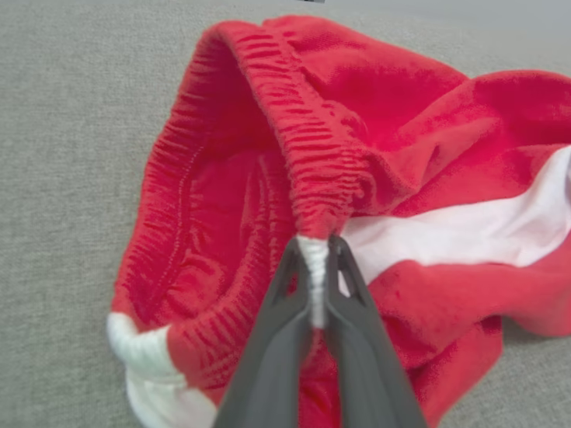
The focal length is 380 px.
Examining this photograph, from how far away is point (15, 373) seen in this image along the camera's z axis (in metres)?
0.112

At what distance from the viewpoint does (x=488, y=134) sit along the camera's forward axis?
0.160 metres

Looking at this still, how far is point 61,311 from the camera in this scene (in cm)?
12.3

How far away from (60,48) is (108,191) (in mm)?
109

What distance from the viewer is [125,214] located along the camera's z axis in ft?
0.485

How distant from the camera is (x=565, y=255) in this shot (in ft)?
0.424

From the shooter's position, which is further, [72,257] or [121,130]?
[121,130]

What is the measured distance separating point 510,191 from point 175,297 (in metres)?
0.132

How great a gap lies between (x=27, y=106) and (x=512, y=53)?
0.338 meters

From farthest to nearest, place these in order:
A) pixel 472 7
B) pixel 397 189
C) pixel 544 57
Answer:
pixel 472 7 → pixel 544 57 → pixel 397 189

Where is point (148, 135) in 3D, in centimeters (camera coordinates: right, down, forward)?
(-5.9, -3.4, 17.5)

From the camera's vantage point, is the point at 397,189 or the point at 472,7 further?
the point at 472,7

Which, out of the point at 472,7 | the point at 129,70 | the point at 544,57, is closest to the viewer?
the point at 129,70

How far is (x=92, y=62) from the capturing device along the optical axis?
0.676 ft

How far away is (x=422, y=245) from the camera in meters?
0.119

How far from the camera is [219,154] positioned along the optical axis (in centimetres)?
14.5

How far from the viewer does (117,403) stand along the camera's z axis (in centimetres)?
11.1

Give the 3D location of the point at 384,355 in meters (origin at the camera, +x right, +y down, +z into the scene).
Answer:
(0.017, 0.025, 0.065)

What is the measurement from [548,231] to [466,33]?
0.250 meters

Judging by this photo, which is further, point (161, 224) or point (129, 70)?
point (129, 70)

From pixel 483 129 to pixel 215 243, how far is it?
121 mm

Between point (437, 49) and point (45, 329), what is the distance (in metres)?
0.295

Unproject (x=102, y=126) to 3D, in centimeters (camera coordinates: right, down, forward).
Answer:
(-7.9, -3.8, 17.5)
